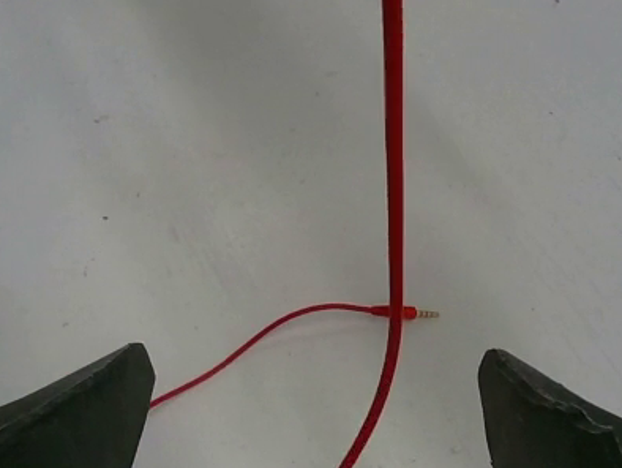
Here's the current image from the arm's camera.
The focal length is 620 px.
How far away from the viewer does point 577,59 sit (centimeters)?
42.9 centimeters

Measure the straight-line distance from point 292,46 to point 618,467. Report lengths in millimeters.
404 millimeters

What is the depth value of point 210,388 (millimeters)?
320 millimeters

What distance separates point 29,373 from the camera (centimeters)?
32.8 centimeters

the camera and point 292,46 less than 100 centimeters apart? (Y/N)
Y

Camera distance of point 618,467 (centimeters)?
7.5 centimeters

